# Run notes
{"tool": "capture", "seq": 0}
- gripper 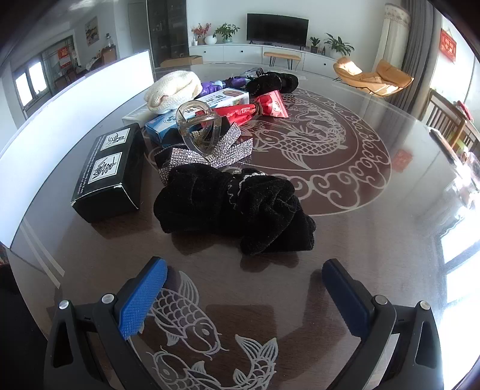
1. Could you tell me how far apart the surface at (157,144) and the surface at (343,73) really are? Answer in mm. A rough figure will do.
Around 1973 mm.
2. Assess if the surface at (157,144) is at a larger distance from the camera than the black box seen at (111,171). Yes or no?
Yes.
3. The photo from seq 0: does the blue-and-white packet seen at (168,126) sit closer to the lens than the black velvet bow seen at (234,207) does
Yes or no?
No.
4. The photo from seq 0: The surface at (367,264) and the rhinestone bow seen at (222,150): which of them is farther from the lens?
The rhinestone bow seen at (222,150).
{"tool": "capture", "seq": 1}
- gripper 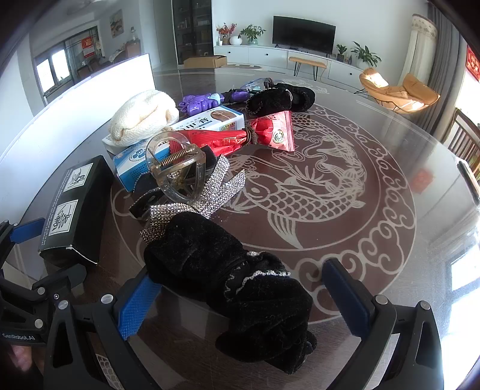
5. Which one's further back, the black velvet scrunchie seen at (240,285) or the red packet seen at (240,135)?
The red packet.
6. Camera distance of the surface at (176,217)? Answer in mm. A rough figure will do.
Around 96 mm.
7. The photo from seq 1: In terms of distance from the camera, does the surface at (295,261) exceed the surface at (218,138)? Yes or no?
No.
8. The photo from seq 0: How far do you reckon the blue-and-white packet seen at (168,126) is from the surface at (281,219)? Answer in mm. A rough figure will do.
Around 155 mm.
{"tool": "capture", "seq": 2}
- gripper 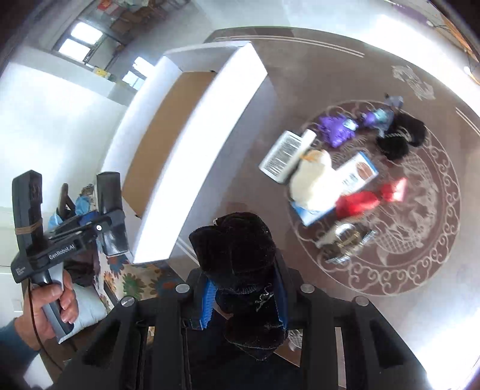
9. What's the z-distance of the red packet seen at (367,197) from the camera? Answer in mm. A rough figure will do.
Around 223 mm.
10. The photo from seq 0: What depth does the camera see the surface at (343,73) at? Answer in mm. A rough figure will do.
Around 1274 mm.
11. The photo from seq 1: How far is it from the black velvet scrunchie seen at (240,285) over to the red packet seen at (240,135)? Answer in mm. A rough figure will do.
Around 125 mm.
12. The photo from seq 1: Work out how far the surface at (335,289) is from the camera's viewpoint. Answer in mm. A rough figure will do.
Around 87 mm.
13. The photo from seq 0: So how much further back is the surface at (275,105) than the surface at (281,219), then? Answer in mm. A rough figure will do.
Around 116 mm.
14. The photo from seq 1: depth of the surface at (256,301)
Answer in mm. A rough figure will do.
Around 71 mm.
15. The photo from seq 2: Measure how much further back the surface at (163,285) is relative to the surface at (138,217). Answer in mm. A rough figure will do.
Around 196 mm.
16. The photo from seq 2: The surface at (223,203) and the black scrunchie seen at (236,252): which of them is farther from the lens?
The surface at (223,203).
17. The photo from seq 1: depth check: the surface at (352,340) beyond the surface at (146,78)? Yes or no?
No.
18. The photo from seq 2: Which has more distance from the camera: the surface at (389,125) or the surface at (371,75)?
The surface at (371,75).
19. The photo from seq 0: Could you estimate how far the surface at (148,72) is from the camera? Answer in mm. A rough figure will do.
Around 322 mm.
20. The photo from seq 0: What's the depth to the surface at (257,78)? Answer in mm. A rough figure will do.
Around 256 mm.
